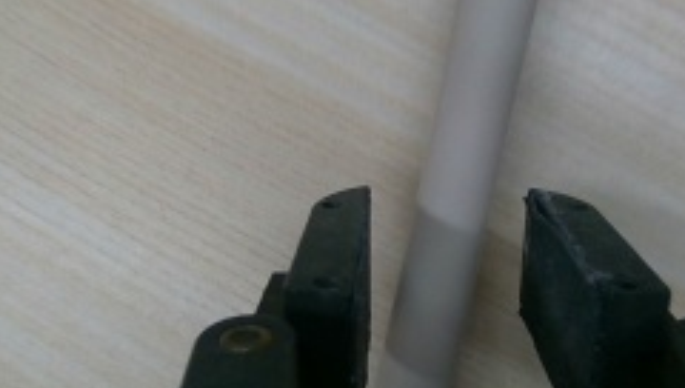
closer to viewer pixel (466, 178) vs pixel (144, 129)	pixel (466, 178)
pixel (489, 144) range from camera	0.095 m
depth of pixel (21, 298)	0.134 m
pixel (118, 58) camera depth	0.134 m
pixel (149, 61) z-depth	0.133 m
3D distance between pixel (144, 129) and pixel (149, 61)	0.014 m
